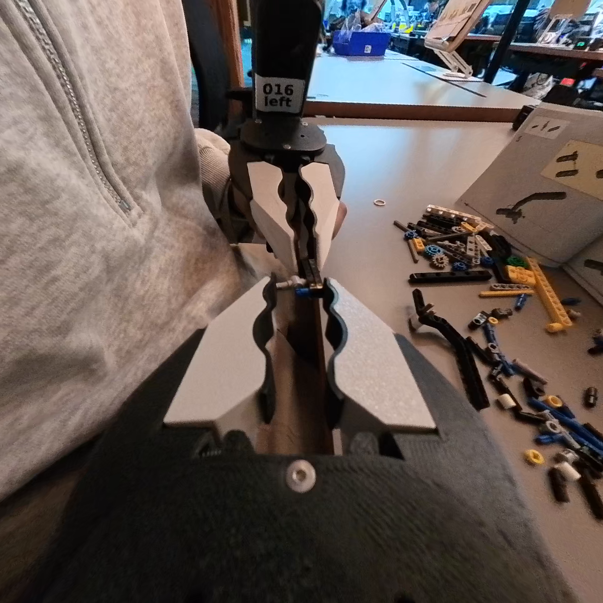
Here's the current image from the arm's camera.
How far is point (379, 4) from me, looking through this camera (mm)? Digits only.
1727
Farther one, point (153, 291) or point (219, 379)?
point (153, 291)
What's the as-the-crow-flies distance from point (510, 546) to point (488, 32) (mm)? Digits only.
5496
Is the distance from the camera to point (510, 546) smaller than the distance from the camera to point (488, 32)? (yes/no)
yes
What depth does the camera see point (9, 211) at (mm)? Digits only.
75
